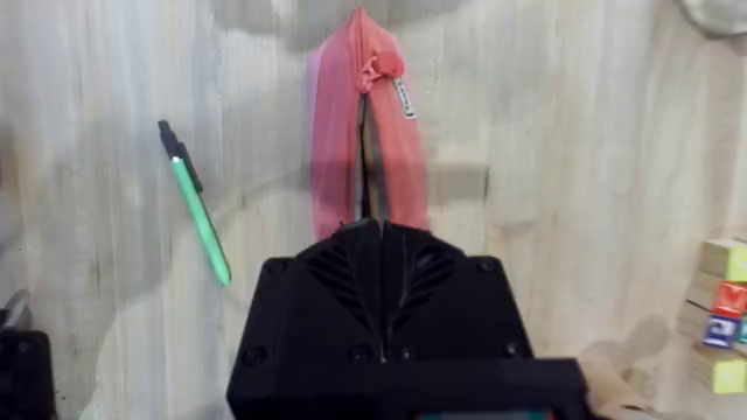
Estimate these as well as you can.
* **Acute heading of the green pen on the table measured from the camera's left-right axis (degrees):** 72
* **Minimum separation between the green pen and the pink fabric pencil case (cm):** 9
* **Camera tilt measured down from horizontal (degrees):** 81
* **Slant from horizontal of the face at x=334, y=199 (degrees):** 47
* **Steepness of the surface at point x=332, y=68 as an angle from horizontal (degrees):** 64
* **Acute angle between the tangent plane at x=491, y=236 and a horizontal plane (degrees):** 0
